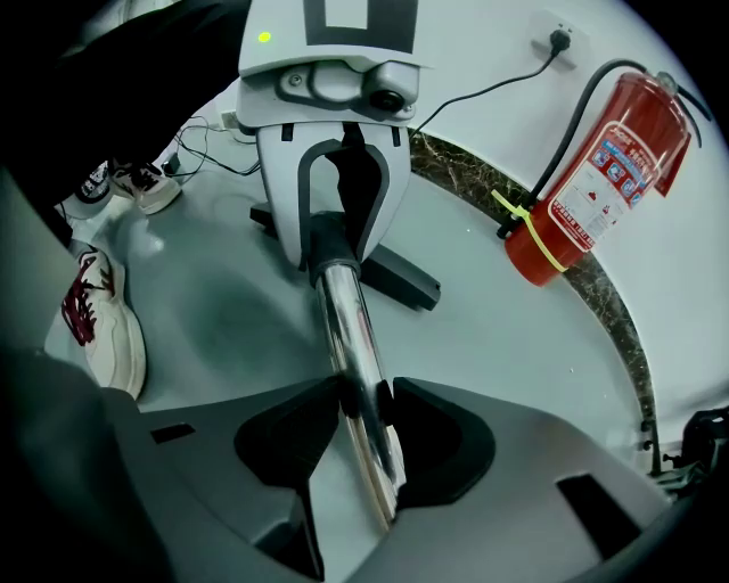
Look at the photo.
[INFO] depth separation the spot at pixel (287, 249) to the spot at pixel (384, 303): 8.9 cm
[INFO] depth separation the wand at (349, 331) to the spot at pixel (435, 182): 24.7 cm
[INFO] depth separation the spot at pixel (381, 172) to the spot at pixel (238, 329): 5.3 cm
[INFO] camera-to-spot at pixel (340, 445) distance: 13.0 cm
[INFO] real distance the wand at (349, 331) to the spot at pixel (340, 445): 12.1 cm
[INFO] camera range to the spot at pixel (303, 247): 11.8 cm
